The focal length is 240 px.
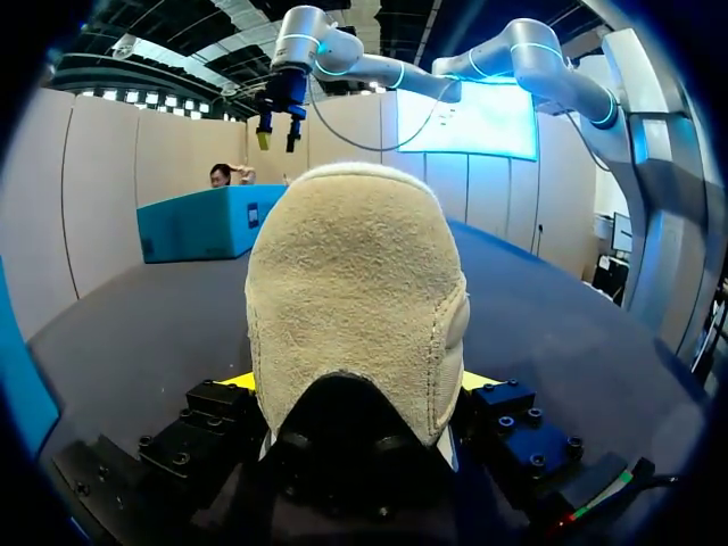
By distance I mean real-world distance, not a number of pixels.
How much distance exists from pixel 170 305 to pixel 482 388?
1.079 ft

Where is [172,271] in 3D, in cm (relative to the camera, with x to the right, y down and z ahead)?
(-36.6, -1.4, 35.9)

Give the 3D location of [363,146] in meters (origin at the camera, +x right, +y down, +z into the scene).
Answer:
(0.014, -1.220, 1.981)

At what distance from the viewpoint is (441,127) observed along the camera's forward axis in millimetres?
1434

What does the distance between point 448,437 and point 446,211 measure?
228.6 cm

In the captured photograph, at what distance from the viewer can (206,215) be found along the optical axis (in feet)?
1.258

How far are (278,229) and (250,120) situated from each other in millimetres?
3161

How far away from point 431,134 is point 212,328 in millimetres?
1831

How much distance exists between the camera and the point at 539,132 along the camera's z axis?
1541 millimetres

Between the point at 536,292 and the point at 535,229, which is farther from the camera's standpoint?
the point at 535,229

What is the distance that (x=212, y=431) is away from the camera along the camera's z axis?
0.048m

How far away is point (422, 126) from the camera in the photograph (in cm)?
148.4

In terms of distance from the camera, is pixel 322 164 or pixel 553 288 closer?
pixel 553 288

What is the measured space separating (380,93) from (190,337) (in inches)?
97.27

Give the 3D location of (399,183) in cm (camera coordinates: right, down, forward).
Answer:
(1.0, -2.5, 5.9)

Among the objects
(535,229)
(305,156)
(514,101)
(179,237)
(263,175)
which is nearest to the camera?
(179,237)

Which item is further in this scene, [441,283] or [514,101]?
[514,101]

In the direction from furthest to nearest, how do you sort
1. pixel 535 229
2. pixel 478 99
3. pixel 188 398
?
pixel 535 229 → pixel 478 99 → pixel 188 398

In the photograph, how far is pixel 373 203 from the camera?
0.189 ft

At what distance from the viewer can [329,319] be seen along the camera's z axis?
2.33 inches

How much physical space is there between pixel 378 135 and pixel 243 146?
1.664m

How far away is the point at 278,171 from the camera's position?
7.949 feet

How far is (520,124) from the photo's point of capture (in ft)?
3.644
